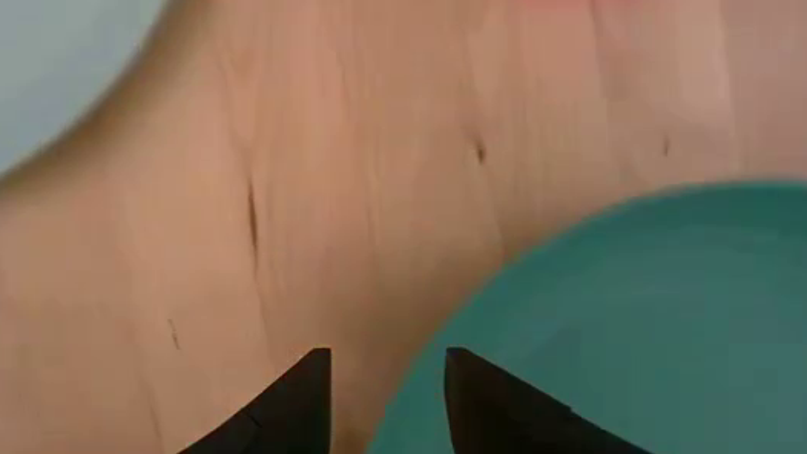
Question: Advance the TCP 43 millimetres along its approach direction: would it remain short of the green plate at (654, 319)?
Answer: yep

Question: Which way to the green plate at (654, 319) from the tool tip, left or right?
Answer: right

